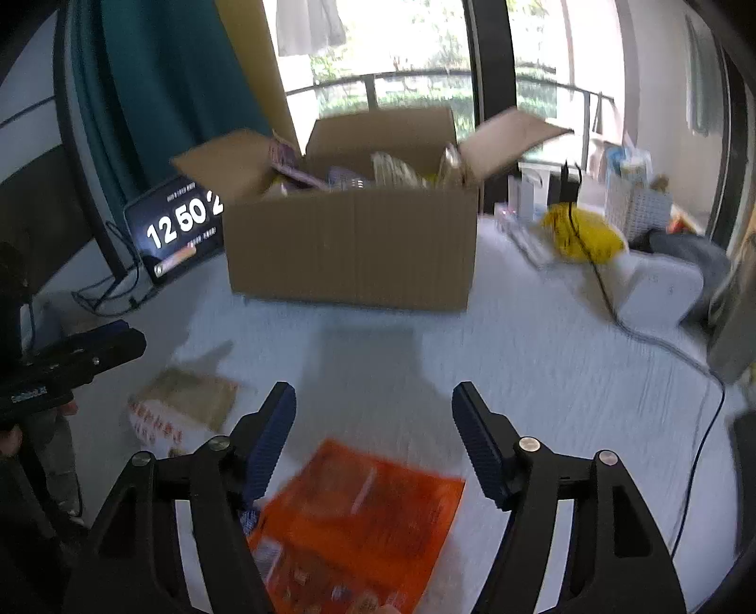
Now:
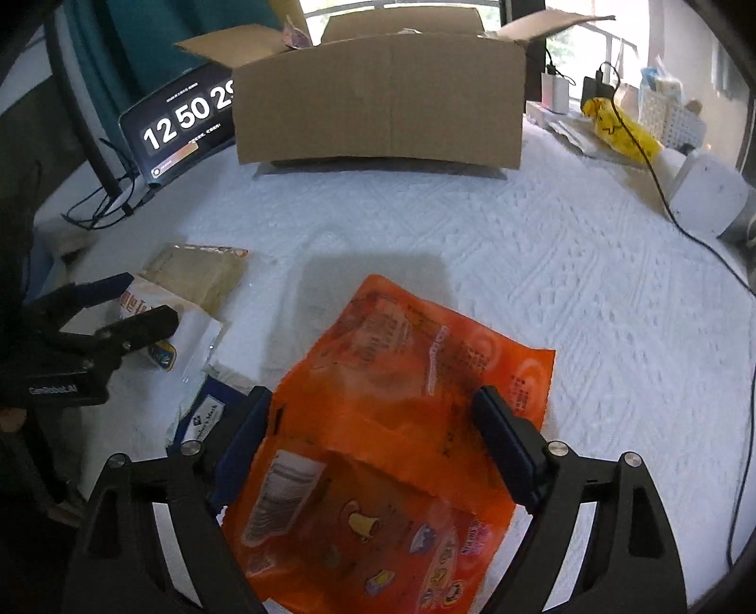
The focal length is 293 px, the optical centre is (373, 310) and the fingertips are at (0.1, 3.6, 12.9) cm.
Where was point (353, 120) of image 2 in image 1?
[324, 269]
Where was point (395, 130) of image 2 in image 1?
[360, 279]
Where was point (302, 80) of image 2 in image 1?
[280, 228]
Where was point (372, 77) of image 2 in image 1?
[339, 230]
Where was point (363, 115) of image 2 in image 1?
[332, 265]
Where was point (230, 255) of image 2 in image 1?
[225, 387]
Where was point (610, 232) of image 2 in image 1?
[548, 358]
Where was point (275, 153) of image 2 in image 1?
[261, 290]
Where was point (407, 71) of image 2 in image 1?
[369, 225]
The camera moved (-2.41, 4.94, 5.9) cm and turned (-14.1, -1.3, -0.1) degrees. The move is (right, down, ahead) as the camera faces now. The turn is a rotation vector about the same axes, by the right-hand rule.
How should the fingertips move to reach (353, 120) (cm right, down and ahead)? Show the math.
Same point in image 1: (324, 269)
Lens distortion: too large to triangulate
Depth: about 20.2 cm
Right of the camera: about -1.6 cm
Down from the camera: about -15.5 cm
From the fingertips = (right, down, depth) - fingertips = (-1.6, -15.5, 20.2) - (0.1, 3.6, 12.9) = (-1.7, -19.1, 7.3) cm
Would closing now pinch that exact spot? no
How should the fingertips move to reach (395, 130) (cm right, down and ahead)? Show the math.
Same point in image 1: (360, 279)
Lens distortion: too large to triangulate
Depth: about 20.0 cm
Right of the camera: about 1.8 cm
Down from the camera: about -14.3 cm
From the fingertips = (right, down, depth) - fingertips = (1.8, -14.3, 20.0) - (0.1, 3.6, 12.9) = (1.7, -17.9, 7.1) cm
Would closing now pinch that exact spot? no
